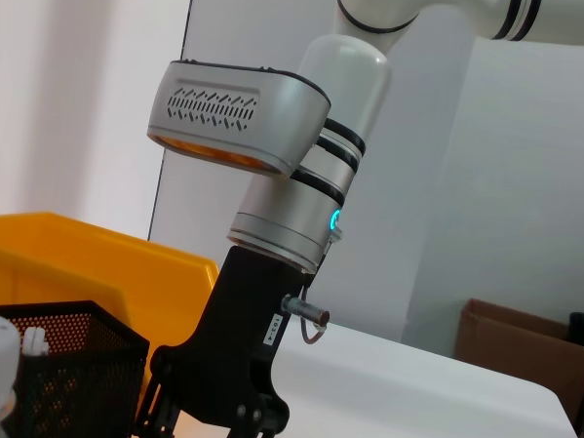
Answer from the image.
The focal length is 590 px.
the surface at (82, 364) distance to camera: 313mm
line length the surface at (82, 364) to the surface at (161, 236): 606mm
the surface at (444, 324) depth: 2809mm
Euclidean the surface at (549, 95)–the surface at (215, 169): 2152mm
